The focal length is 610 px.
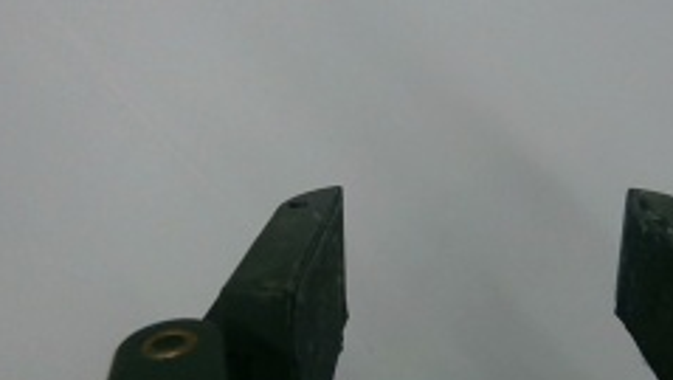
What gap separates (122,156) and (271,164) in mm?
49

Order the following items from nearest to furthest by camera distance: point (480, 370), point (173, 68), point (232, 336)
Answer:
1. point (232, 336)
2. point (480, 370)
3. point (173, 68)

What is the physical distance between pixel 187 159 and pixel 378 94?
6.7 cm

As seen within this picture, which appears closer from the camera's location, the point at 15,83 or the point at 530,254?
the point at 530,254

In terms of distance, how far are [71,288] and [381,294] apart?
9.4cm

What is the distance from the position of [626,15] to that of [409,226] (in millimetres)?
117

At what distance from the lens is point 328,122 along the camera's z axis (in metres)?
0.211

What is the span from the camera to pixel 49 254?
0.203 m

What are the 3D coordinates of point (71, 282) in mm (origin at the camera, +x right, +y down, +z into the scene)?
(-79, 28, 199)

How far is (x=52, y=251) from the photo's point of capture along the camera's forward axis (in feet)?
0.668

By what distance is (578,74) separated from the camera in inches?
8.24

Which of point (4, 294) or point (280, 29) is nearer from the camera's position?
point (4, 294)

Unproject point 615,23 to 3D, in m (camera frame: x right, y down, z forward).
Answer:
(0.104, -0.062, 0.216)

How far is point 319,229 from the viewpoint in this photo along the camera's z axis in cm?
9.2

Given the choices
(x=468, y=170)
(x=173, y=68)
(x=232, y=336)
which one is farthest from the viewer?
(x=173, y=68)

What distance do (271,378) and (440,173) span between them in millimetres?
134

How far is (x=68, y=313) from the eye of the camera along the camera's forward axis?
0.196 metres

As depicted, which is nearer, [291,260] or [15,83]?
[291,260]

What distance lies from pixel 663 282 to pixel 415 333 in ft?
0.344

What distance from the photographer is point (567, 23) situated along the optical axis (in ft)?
0.713

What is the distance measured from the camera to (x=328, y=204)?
0.338 feet

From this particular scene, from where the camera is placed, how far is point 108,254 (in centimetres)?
20.1

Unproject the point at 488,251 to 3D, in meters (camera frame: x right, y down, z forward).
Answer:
(0.049, 0.020, 0.189)
